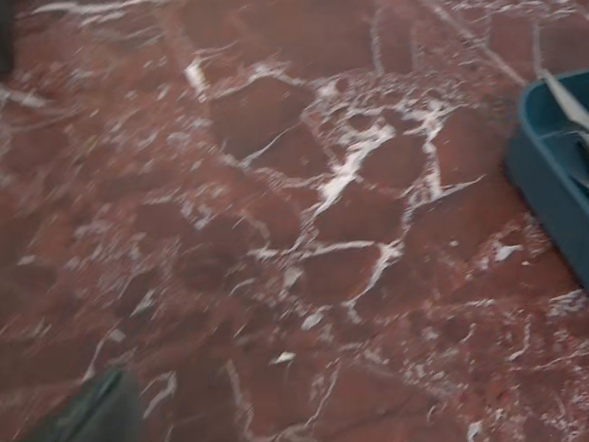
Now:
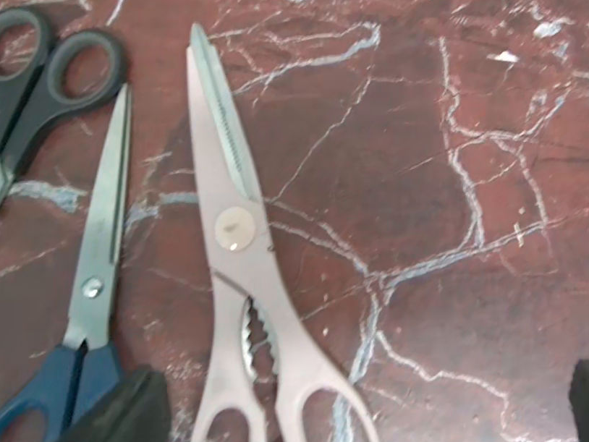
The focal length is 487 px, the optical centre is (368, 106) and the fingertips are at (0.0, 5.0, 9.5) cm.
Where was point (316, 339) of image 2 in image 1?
out of view
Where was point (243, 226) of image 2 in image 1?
out of view
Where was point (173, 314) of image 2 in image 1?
out of view
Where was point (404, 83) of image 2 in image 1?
[202, 418]
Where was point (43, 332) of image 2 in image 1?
out of view
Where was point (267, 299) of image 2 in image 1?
out of view
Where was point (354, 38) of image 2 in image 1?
[153, 393]
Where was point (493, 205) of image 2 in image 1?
out of view
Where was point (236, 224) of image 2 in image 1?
out of view
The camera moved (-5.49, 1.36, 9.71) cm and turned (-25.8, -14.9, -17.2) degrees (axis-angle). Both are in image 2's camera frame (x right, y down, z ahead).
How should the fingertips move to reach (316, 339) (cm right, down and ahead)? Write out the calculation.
Match in image 1: out of view, so can't triangulate
Depth by eye ≈ 20.0 cm
Right of the camera ≈ -2.1 cm
Down from the camera ≈ 9.0 cm
Offset = (right, down, depth) − fingertips = (-2.1, 9.0, 20.0) − (0.0, 5.0, 9.5) = (-2.1, 4.0, 10.5) cm
Between the fingers? no
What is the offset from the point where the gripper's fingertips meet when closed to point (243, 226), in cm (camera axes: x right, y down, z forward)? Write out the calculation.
Match in image 1: out of view, so can't triangulate
Depth by eye ≈ 20.0 cm
Right of the camera ≈ -5.2 cm
Down from the camera ≈ 4.6 cm
Offset = (right, down, depth) − fingertips = (-5.2, 4.6, 20.0) − (0.0, 5.0, 9.5) = (-5.2, -0.4, 10.5) cm
Between the fingers? no
